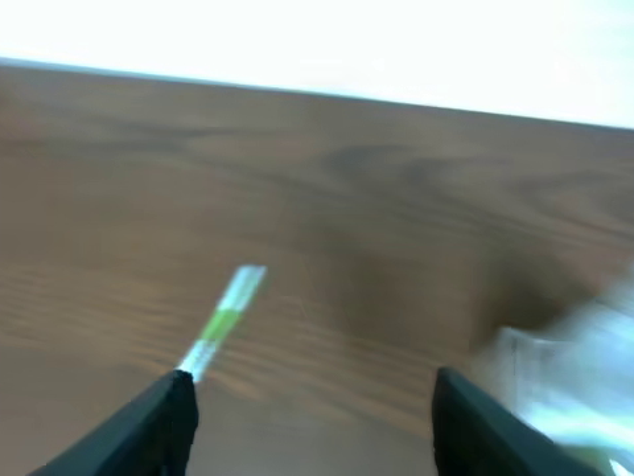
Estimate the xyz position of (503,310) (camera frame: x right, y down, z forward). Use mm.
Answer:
(165, 64, 385)

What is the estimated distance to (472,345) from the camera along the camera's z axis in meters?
0.371

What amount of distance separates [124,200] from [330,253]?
23.0 centimetres

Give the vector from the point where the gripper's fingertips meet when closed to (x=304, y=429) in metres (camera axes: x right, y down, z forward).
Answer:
(-0.006, 0.120, 0.249)

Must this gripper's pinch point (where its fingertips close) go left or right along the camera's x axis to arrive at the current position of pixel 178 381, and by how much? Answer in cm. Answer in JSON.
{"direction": "left", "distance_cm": 2.4}

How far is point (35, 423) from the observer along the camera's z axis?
1.150ft

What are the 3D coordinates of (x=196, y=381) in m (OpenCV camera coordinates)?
(-0.104, 0.123, 0.363)

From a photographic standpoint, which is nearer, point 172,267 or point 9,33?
point 172,267

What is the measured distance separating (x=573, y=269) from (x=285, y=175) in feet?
0.962

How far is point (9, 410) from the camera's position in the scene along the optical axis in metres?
0.356

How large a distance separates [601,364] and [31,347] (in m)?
0.499

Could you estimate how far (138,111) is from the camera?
513 mm

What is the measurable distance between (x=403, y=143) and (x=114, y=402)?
0.381 metres

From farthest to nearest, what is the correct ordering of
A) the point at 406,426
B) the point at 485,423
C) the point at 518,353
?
the point at 518,353 → the point at 406,426 → the point at 485,423

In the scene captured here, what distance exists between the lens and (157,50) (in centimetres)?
49.4

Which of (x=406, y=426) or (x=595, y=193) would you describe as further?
(x=595, y=193)

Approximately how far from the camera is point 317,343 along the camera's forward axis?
376 mm

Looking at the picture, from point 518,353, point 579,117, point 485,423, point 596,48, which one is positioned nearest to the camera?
point 485,423

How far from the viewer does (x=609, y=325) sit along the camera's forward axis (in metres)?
0.375

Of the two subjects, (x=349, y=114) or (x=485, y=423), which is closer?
(x=485, y=423)

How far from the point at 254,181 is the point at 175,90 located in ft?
0.586

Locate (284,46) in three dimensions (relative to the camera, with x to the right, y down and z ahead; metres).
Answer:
(-0.035, -0.203, 0.455)

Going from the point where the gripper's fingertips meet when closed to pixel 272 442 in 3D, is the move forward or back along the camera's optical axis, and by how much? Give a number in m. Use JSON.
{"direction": "forward", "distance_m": 0.244}

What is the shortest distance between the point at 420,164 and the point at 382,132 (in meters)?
0.059

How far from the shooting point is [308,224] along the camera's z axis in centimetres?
43.2

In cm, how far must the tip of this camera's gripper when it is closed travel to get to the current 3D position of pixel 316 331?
29.0

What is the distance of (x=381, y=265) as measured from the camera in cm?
40.9
